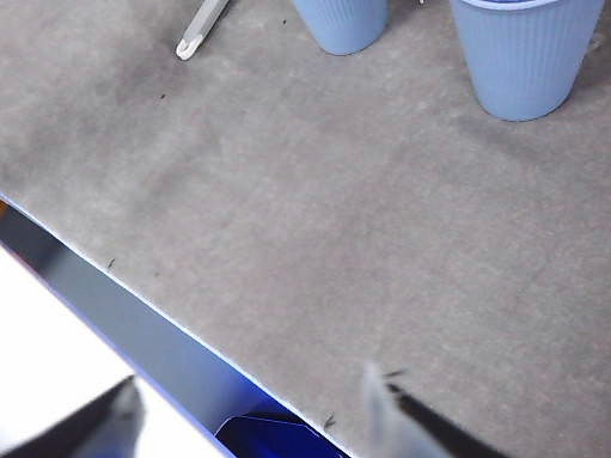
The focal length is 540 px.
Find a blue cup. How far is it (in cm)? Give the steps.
Position in the image: (342, 26)
Opposite edges: (307, 27), (384, 27)
Size in the image = 384 − 307 = 77 px
Real size ≈ 5.6 cm
Depth = focal length × real size / size in the image = 540 × 5.6 / 77 = 39.3 cm
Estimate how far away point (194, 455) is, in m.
0.357
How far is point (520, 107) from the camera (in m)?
0.326
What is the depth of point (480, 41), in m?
0.288
